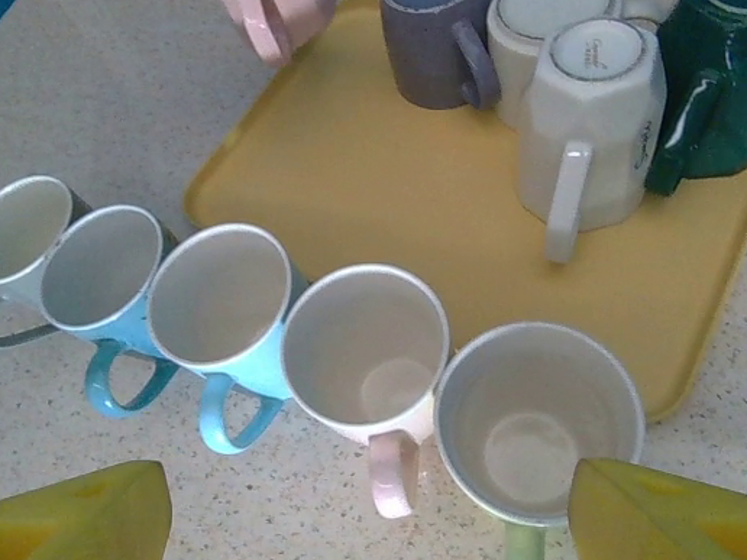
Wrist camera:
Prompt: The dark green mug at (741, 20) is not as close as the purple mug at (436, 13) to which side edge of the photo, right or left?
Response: Left.

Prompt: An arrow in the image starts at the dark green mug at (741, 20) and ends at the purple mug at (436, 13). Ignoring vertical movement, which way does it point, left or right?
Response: Left.

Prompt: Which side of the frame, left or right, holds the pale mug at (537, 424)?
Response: Right.

